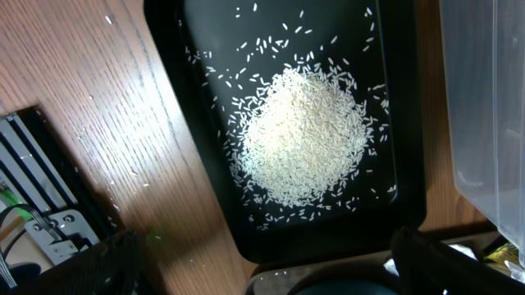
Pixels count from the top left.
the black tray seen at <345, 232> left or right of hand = right
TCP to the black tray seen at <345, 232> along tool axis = 5.8 in
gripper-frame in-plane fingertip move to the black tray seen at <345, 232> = 3.5 in to the right, 5.4 in down
